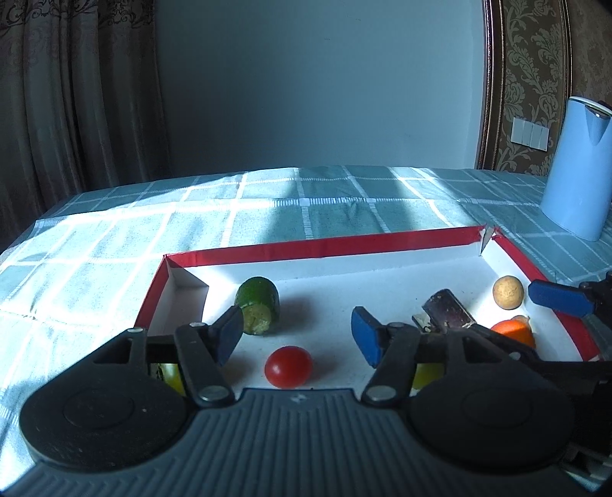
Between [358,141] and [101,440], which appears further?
[358,141]

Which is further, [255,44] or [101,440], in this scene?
[255,44]

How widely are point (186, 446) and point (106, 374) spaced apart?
3.4 cm

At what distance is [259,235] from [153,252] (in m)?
0.121

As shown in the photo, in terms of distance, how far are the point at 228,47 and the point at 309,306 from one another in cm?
104.4

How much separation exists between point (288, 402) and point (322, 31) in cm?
106.3

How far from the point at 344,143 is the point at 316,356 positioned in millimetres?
944

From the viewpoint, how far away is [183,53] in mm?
882

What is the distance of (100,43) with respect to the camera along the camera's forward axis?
0.637 m

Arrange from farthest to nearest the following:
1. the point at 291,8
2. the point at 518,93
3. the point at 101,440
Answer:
the point at 291,8
the point at 518,93
the point at 101,440

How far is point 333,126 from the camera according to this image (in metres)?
0.972

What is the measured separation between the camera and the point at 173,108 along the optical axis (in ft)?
3.308

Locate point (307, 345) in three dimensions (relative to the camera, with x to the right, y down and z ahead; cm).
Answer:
(0.6, 7.0, 18.6)

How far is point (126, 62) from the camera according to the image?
2.473 feet

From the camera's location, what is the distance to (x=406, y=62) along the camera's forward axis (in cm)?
79.0

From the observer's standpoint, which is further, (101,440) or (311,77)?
(311,77)

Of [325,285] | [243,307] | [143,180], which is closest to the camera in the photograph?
[243,307]

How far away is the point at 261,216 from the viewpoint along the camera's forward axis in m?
0.350

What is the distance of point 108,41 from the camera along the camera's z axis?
65.8cm

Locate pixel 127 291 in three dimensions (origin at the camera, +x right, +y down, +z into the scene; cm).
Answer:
(-16.0, 4.6, 23.1)

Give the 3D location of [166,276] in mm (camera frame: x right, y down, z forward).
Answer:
(-109, 28, 216)

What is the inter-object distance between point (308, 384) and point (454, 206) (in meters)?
0.336

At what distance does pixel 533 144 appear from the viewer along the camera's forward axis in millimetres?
720
